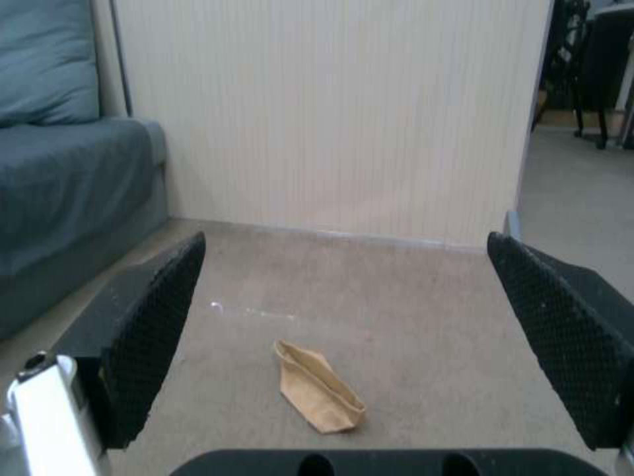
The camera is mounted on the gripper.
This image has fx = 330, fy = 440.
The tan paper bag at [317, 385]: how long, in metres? My estimate is 0.210 metres.
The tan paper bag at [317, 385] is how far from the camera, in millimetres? About 588 millimetres.
